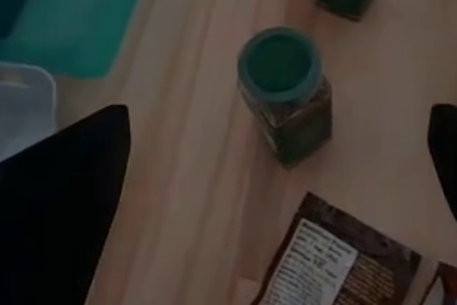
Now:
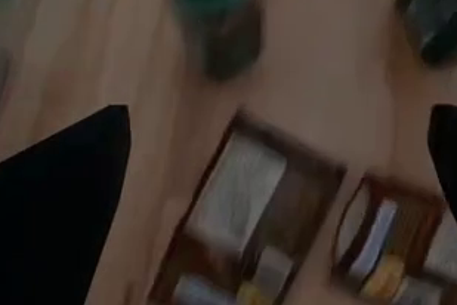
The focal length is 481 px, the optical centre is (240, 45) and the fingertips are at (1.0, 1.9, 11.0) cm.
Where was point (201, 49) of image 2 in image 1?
[271, 136]
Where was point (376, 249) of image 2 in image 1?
out of view
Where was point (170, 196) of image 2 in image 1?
[243, 278]
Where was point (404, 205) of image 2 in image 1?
out of view
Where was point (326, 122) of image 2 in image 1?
[397, 208]
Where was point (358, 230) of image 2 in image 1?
out of view
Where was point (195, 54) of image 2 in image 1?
[266, 139]
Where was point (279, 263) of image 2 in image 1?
out of view
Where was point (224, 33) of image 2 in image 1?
[291, 122]
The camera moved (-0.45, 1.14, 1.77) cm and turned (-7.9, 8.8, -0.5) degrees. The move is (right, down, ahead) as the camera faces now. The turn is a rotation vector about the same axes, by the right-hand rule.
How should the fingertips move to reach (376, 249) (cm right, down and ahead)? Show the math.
In image 1: out of view, so can't triangulate
Depth: about 25.9 cm
Right of the camera = (x - centre x) * depth / focal length = (376 - 240) * 25.9 / 481 = 7.3 cm
Down from the camera = (y - centre y) * depth / focal length = (249 - 45) * 25.9 / 481 = 11.0 cm
Offset = (right, down, depth) - fingertips = (7.3, 11.0, 25.9) - (1.0, 1.9, 11.0) = (6.3, 9.1, 14.9) cm
Would closing now pinch that exact spot? no
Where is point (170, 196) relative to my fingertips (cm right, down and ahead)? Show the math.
In image 1: (243, 278)
Lens distortion: small
Without the rotation = (243, 278) rotated by (7.9, -8.8, 0.5) degrees = (169, 202)
Shift in y = 202 - 196 = 6 px, too small to triangulate
Depth: about 29.7 cm
Right of the camera = (x - centre x) * depth / focal length = (170 - 240) * 29.7 / 481 = -4.3 cm
Down from the camera = (y - centre y) * depth / focal length = (196 - 45) * 29.7 / 481 = 9.3 cm
Offset = (right, down, depth) - fingertips = (-4.3, 9.3, 29.7) - (1.0, 1.9, 11.0) = (-5.3, 7.4, 18.7) cm
Would closing now pinch that exact spot? no
